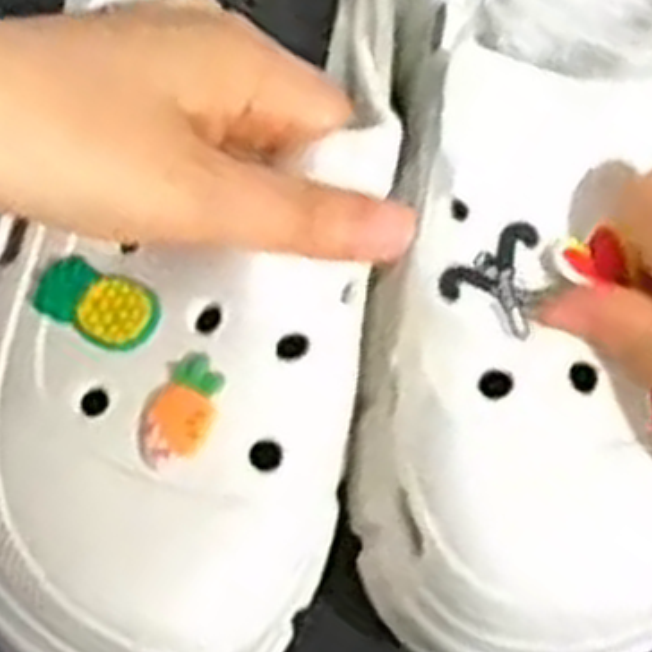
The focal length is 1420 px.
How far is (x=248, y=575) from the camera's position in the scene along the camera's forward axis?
34.3 cm

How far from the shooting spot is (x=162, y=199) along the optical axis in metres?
0.320

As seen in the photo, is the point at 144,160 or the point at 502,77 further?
the point at 502,77

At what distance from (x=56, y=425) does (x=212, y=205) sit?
0.072 m

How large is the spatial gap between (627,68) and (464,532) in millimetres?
119

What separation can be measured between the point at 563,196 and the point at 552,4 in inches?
1.84

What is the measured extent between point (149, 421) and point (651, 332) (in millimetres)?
121

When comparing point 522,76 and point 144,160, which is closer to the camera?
point 144,160

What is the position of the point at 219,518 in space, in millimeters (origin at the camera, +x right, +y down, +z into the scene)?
(-26, 46, 343)

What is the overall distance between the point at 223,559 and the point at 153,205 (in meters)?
0.088

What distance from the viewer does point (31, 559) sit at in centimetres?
33.9

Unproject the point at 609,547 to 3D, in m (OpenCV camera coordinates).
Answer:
(0.069, 0.054, 0.357)

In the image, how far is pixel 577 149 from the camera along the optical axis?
352 millimetres

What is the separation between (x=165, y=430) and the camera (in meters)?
0.344

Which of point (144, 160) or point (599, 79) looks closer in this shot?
point (144, 160)

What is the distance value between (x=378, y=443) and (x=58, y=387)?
0.086 meters

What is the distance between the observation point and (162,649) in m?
0.336

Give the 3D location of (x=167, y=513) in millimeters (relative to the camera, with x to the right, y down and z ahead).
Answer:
(-38, 45, 341)

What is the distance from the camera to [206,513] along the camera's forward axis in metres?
0.342

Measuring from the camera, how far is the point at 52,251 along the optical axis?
370 millimetres

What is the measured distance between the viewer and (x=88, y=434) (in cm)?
34.8
